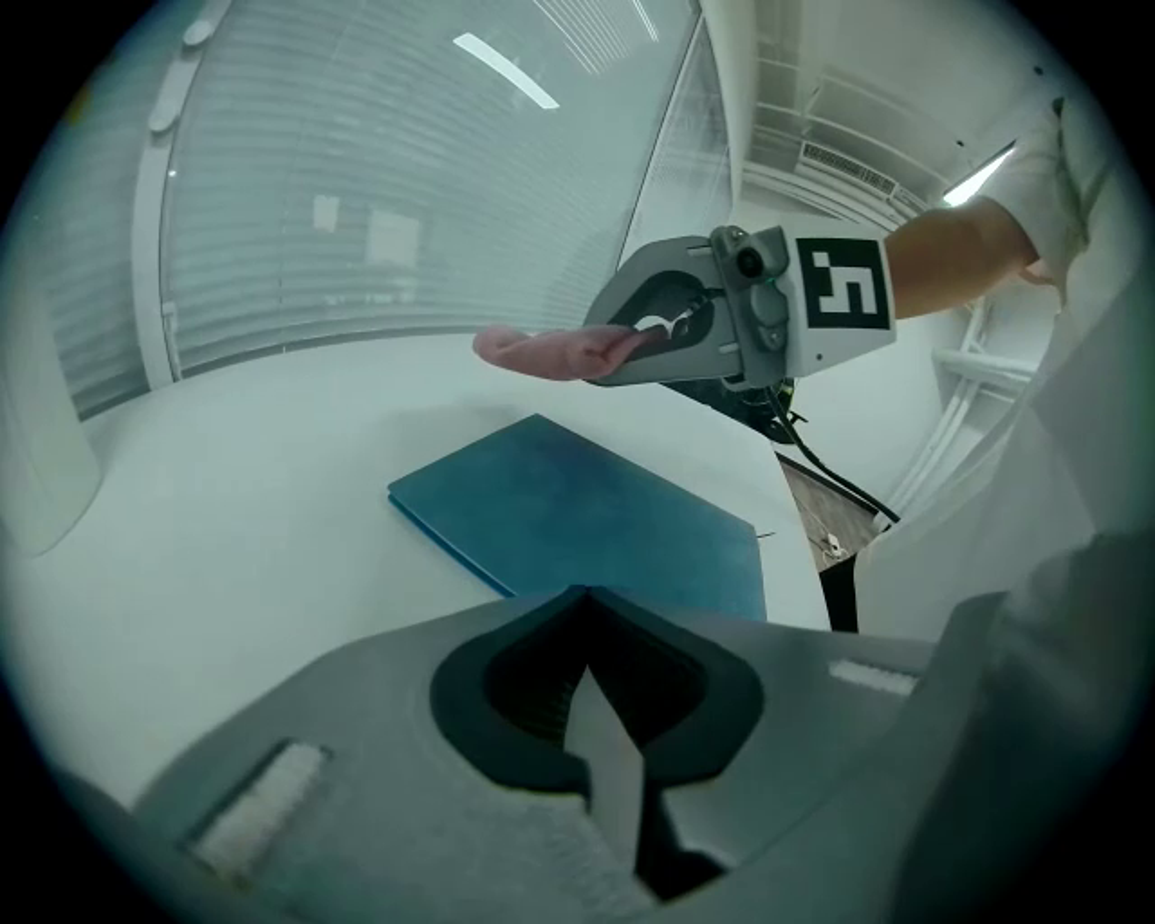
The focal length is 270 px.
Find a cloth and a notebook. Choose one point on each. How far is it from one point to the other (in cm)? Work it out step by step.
Cloth: at (538, 352), depth ≈ 14.5 cm
Notebook: at (580, 524), depth ≈ 15.4 cm
Difference in the image plane ≈ 9.9 cm
Depth difference = 15.4 - 14.5 = 0.9 cm
Distance = √(difference in the image plane² + depth difference²) = √(9.9² + 0.9²) = 9.9 cm
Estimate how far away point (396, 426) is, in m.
0.185
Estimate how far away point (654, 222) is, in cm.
89.7
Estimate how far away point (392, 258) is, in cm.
30.5
